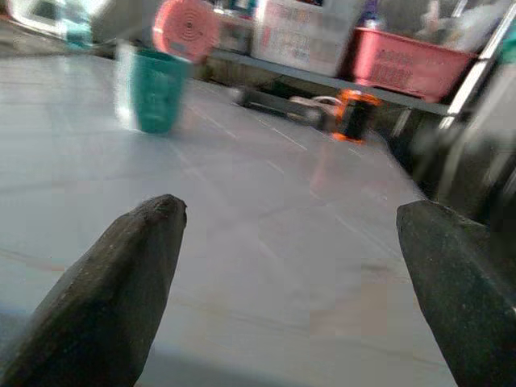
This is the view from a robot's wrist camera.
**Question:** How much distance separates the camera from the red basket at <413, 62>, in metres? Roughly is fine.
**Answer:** It's roughly 0.77 m from the lens.

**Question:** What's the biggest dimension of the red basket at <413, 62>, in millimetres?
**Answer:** Looks like 263 mm.

